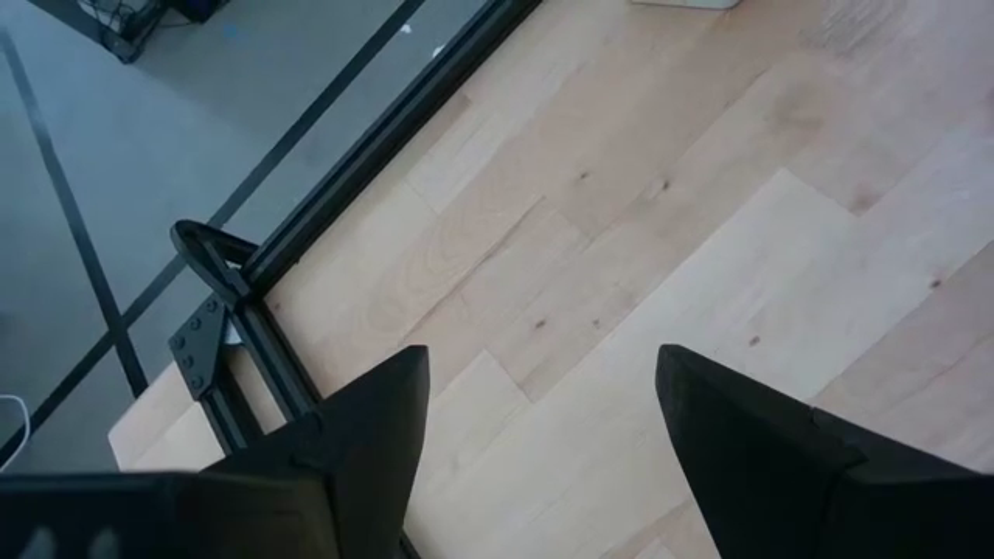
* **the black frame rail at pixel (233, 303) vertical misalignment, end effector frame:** down: 8.4cm
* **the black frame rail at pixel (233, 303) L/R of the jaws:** left
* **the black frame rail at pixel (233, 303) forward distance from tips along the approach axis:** 24.4cm
